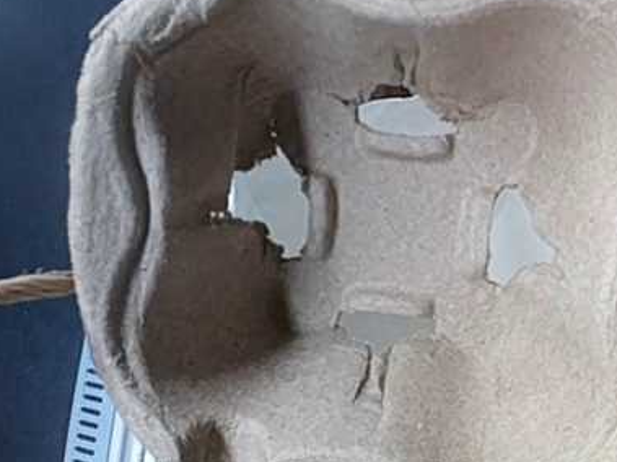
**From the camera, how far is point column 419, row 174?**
That's 105mm.

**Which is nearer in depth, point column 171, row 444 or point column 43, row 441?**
The nearer one is point column 171, row 444.

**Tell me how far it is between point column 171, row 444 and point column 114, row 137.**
Best guess: 55mm.

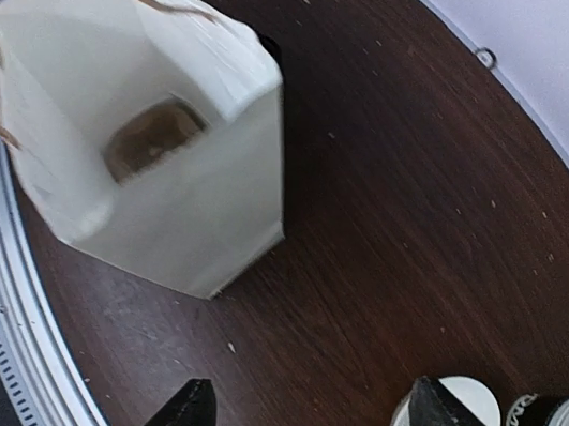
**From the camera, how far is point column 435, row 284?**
That's 383mm.

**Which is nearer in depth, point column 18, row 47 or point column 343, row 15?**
The nearer one is point column 18, row 47.

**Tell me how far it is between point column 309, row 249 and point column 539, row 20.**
Best guess: 448mm.

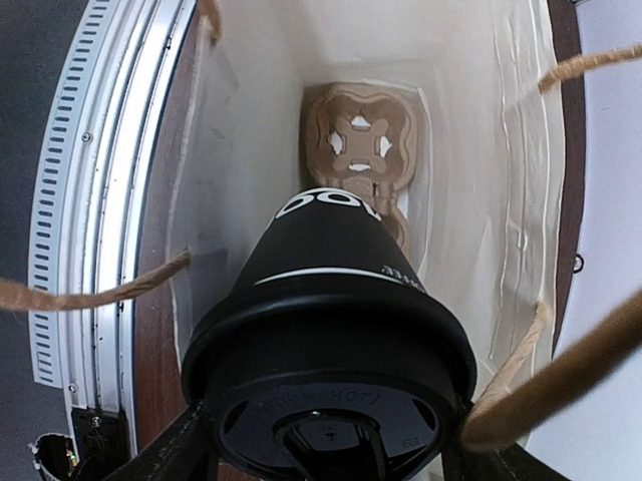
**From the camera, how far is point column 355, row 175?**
That's 372mm.

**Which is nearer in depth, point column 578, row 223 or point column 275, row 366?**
The nearer one is point column 275, row 366.

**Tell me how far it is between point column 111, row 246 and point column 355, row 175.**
Best guess: 270mm.

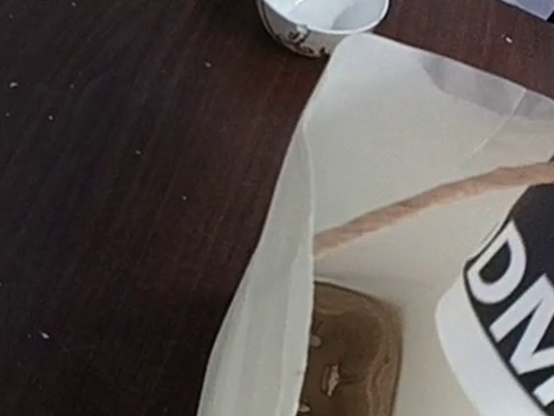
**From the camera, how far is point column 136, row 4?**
That's 495mm.

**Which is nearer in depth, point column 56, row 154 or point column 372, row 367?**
The nearer one is point column 372, row 367.

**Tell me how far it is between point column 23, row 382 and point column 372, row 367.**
Best guess: 236mm.

